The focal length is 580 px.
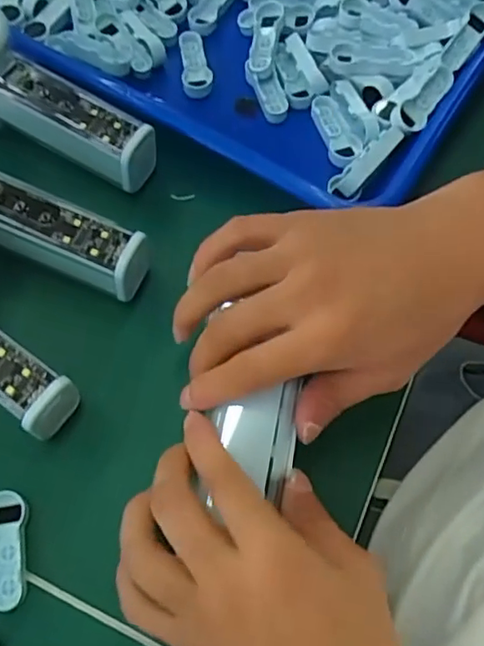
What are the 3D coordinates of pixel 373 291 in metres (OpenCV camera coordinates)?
(0.051, -0.012, 0.228)

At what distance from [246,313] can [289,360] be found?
2.9cm

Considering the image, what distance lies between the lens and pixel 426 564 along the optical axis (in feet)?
0.932

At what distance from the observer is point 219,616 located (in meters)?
0.213

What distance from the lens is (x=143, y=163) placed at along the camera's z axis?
1.096 ft

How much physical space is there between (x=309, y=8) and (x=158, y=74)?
10.9 cm

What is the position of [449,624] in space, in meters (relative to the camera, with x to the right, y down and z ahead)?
(0.092, 0.134, 0.256)

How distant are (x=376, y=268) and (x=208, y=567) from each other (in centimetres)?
13.3

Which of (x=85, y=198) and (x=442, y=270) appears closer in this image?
(x=442, y=270)

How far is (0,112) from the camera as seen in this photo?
1.113 feet

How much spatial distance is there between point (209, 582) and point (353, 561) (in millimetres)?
57

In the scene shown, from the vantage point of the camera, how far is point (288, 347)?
232 millimetres

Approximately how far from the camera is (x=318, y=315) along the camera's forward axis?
22.9cm

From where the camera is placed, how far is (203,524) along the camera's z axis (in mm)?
222

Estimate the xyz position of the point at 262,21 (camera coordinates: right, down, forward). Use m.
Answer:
(0.013, -0.196, 0.384)

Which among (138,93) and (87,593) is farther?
(138,93)

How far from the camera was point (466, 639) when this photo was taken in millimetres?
246

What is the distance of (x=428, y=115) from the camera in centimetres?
35.1

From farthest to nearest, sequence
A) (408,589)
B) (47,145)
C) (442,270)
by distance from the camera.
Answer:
(47,145) > (408,589) > (442,270)

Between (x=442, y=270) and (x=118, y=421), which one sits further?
(x=118, y=421)

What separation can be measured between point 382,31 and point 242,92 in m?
0.094

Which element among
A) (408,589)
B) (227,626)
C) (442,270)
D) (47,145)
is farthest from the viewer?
(47,145)

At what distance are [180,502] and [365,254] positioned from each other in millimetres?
124
